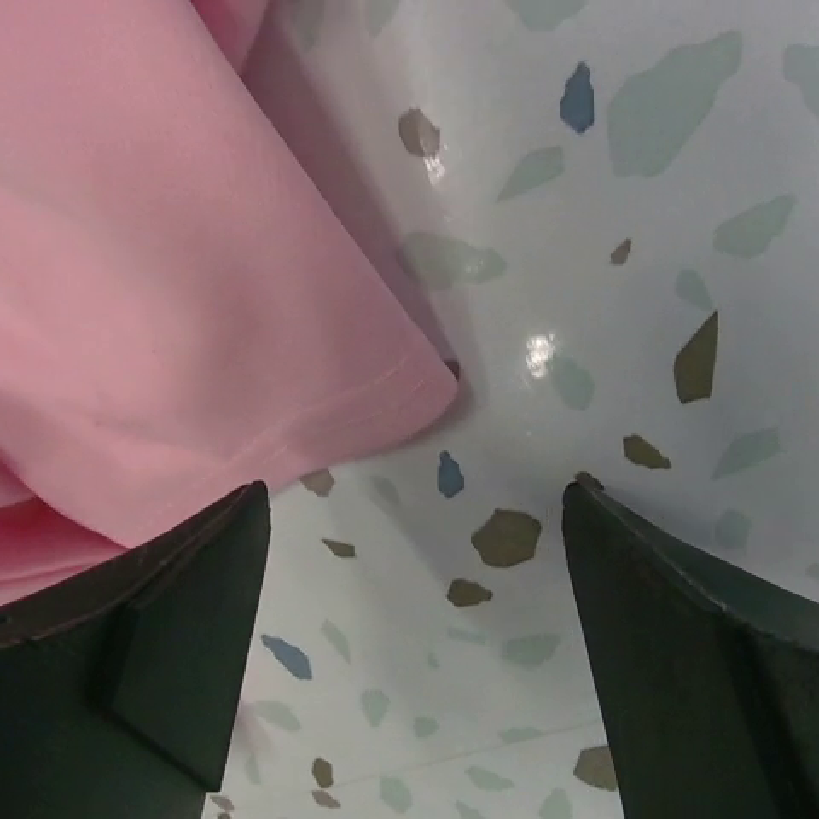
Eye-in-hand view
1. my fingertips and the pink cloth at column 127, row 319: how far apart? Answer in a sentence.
Measured from the fingertips, the pink cloth at column 127, row 319 is 75 mm away.
